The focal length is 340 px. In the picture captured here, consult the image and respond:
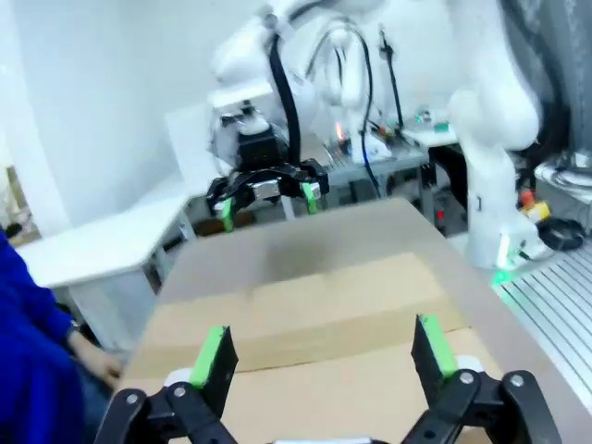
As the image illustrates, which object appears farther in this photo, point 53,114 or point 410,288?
point 53,114

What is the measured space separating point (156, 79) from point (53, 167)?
6.067ft

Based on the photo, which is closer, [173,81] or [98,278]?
[98,278]

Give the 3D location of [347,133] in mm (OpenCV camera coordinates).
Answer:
(349, -639, 2224)

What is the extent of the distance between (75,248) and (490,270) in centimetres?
131.5

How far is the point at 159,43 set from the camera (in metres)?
2.704

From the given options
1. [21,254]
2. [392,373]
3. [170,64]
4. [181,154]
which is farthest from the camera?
[170,64]

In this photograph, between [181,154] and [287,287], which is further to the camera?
[181,154]

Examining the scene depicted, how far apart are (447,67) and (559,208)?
269.0 centimetres

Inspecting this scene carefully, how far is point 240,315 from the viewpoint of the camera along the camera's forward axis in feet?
1.207

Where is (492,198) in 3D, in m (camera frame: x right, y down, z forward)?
(0.417, -0.061, 0.629)

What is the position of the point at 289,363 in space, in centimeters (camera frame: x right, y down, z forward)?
(-0.6, 12.2, 28.6)

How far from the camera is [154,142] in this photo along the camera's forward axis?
2694 mm

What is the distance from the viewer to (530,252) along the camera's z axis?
647mm

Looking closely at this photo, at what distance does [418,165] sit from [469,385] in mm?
1751

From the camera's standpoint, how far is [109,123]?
6.552 feet

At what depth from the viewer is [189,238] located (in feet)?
5.830

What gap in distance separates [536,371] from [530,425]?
1.101ft

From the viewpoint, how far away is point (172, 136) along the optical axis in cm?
190.7

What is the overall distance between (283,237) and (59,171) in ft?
4.666

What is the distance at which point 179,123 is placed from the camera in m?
1.881

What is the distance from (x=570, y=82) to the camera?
6.563 feet

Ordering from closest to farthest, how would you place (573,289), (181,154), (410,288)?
(410,288) < (573,289) < (181,154)
